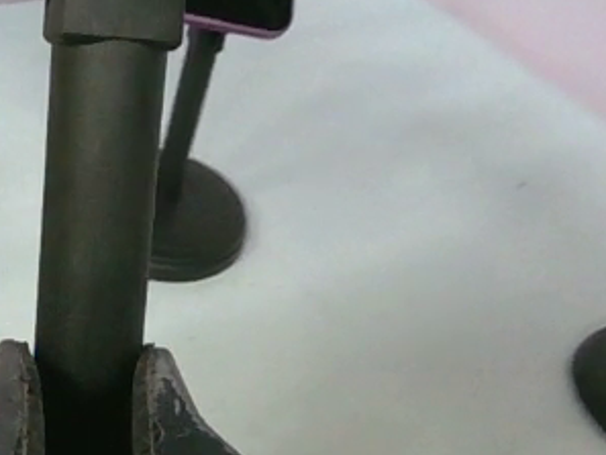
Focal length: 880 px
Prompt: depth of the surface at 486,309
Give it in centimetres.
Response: Roughly 58.8 centimetres from the viewpoint.

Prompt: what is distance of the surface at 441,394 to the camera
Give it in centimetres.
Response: The surface at 441,394 sits about 51.8 centimetres away.

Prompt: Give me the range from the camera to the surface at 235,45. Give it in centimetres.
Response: It's 75.5 centimetres away.

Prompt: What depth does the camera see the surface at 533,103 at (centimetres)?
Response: 82.5 centimetres, roughly.

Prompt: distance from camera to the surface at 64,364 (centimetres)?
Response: The depth is 12.0 centimetres.

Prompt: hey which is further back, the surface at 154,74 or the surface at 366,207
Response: The surface at 366,207 is deeper.

